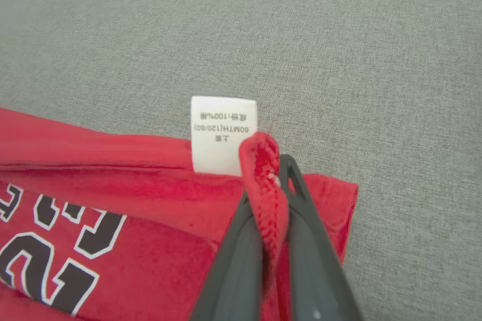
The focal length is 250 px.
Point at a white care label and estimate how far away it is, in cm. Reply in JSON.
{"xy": [224, 133], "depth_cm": 10.1}
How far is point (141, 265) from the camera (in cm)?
14.7
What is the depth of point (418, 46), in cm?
19.5
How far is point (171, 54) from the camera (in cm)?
23.4
